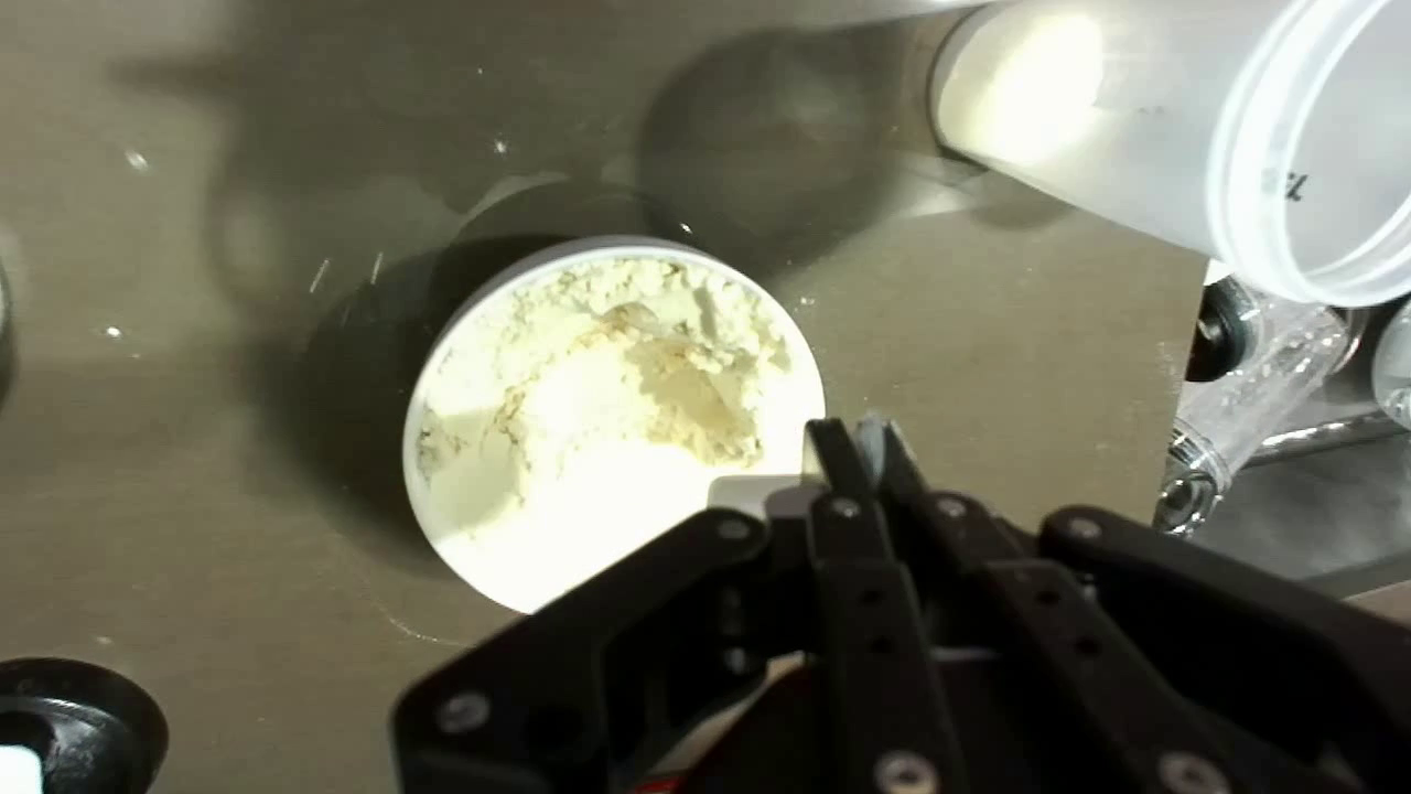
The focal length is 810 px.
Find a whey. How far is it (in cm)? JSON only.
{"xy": [624, 389], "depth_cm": 30.8}
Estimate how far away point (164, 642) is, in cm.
36.9
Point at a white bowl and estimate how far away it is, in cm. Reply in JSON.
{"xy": [477, 569], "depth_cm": 30.5}
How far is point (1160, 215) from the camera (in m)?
0.24
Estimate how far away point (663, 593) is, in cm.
10.5
